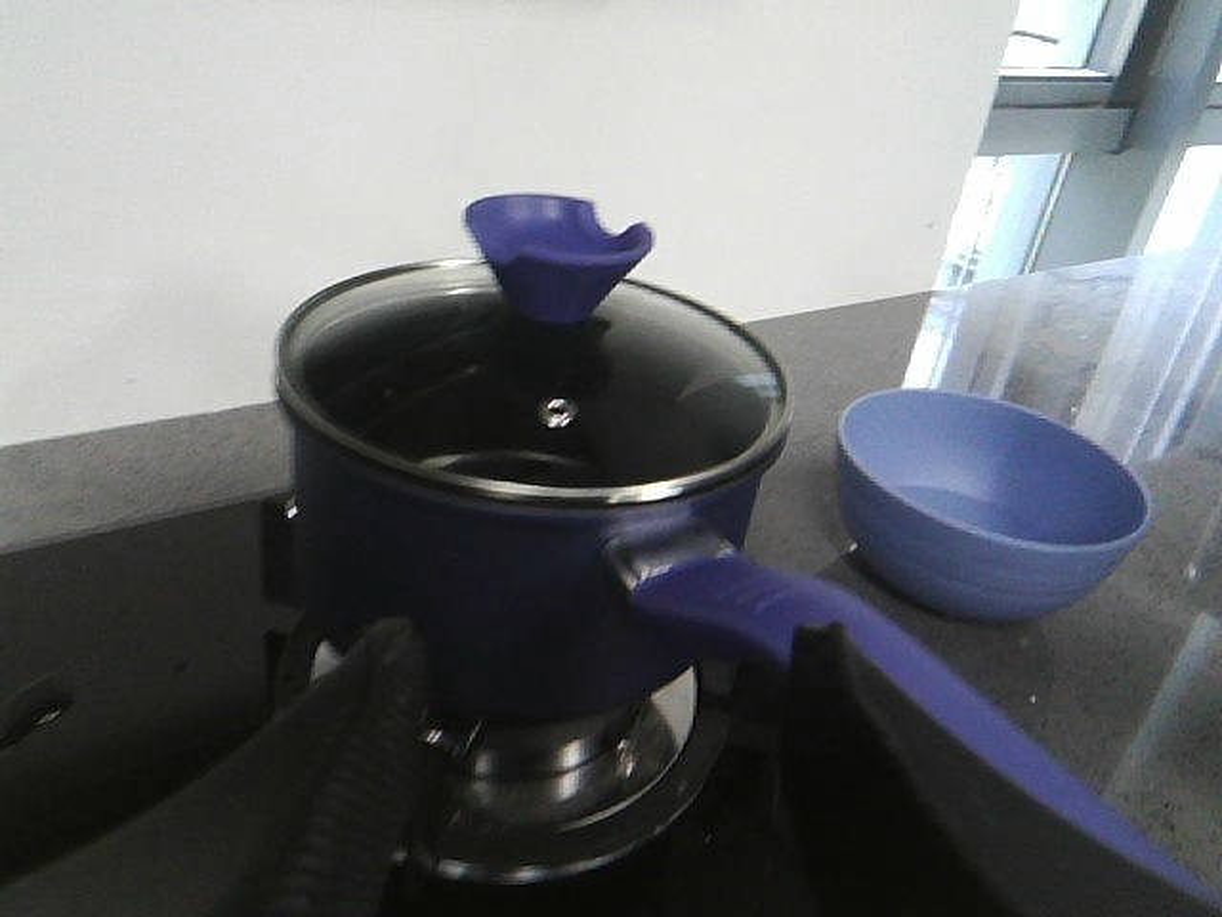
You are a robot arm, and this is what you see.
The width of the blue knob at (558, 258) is 5 centimetres.
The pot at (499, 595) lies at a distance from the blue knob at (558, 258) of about 10 centimetres.
